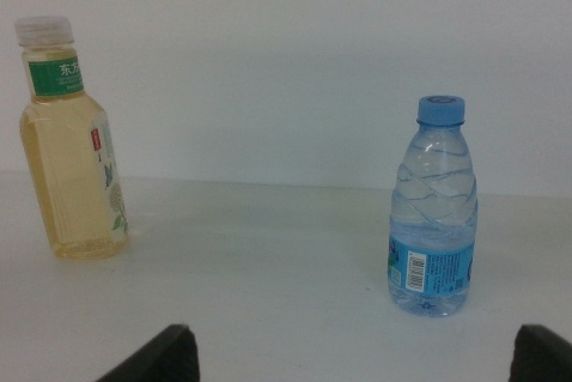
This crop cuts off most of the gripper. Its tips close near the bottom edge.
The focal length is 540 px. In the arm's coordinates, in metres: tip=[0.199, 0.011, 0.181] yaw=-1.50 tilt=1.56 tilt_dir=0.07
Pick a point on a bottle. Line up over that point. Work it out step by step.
Bottle: pixel (64, 120)
Spot straight below the gripper: below the picture
Offset right in the picture ≈ -0.224 m
Offset up in the picture ≈ 0.344 m
Picture right, in the arm's axes = (cos(yaw), sin(yaw)) = (cos(-1.50), sin(-1.50)) = (0.071, -0.997)
Picture up, in the arm's axes = (-sin(yaw), cos(yaw)) = (0.997, 0.071)
Move = offset right × picture right + offset up × picture up = -0.224 × (0.071, -0.997) + 0.344 × (0.997, 0.071) = (0.327, 0.248) m
Target = tip + move = (0.199, 0.011) + (0.327, 0.248) = (0.526, 0.259) m
Length of the move = √(0.327² + 0.248²) = 0.410 m
Lined up to begin with (within 0.02 m)? 0.410 ≥ 0.02, so no
